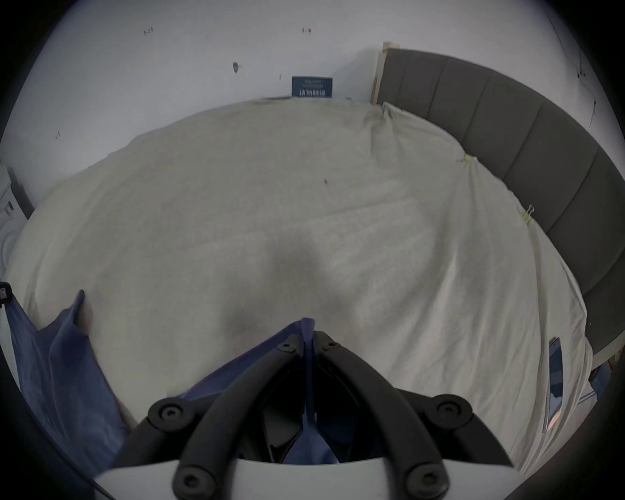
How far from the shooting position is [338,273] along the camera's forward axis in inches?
6.72

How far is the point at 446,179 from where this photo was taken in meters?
0.281

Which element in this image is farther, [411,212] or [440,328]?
[411,212]

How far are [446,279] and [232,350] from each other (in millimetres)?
210

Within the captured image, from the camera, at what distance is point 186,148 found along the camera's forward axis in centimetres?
31.1

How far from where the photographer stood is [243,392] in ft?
0.170

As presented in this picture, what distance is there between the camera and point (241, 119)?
417 millimetres

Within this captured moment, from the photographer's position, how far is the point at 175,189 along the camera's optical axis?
0.227 m

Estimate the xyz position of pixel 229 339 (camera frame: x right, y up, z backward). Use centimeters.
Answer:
(-6.5, -7.0, -13.1)

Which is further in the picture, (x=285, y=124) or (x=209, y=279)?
(x=285, y=124)

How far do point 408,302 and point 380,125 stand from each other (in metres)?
0.445

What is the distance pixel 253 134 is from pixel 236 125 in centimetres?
9.9

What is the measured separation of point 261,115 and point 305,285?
19.64 inches

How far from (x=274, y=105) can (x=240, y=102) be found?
20.9 cm

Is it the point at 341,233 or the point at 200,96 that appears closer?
the point at 341,233

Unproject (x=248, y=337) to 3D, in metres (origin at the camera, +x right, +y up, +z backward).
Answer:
(-0.050, -0.068, -0.134)

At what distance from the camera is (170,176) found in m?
0.248

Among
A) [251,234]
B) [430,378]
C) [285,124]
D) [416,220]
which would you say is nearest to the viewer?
[430,378]

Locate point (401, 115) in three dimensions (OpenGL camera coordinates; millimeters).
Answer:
(272, 407, -450)

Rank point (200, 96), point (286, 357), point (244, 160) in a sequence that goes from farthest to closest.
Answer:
point (200, 96) > point (244, 160) > point (286, 357)

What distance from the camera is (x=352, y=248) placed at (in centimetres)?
18.7

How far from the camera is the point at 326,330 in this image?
142 millimetres

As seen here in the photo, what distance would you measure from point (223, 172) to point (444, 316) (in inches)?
12.98
